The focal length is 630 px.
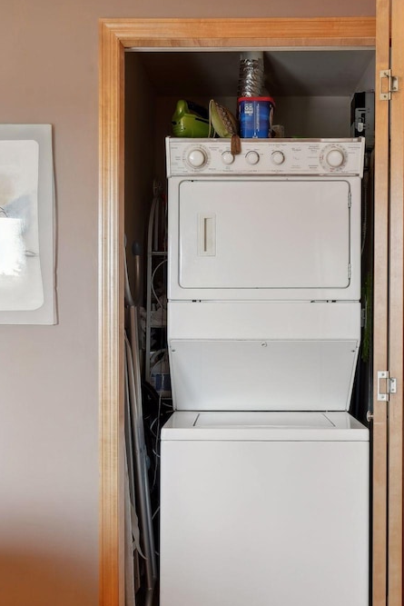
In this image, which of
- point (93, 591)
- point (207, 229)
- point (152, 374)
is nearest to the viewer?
point (93, 591)

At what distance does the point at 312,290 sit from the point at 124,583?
49.3 inches

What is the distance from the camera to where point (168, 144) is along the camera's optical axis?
94.7 inches

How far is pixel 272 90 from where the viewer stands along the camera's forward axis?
3.18 m

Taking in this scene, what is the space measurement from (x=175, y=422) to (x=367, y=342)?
0.88 meters

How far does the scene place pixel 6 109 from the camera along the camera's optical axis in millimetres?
2095

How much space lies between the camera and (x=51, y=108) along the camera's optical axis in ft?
6.84

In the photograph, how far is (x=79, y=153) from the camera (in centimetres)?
208

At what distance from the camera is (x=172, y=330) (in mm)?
2383

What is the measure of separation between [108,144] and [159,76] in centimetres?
115

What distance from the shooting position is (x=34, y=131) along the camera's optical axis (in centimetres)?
208

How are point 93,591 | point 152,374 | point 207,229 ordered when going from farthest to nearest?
1. point 152,374
2. point 207,229
3. point 93,591

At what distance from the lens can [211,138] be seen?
2411 millimetres

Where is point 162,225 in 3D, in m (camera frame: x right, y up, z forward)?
(-0.19, 0.37, 3.09)

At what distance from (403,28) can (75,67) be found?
1.02 meters

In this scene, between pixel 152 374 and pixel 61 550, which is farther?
pixel 152 374

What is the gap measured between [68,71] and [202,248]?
29.6 inches

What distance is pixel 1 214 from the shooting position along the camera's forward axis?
2.08 meters

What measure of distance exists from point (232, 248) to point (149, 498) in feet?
3.63

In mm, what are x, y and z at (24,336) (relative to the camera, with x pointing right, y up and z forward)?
(-577, -112, 2082)

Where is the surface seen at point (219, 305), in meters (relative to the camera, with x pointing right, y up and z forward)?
(0.07, -0.01, 2.37)

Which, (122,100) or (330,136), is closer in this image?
(122,100)
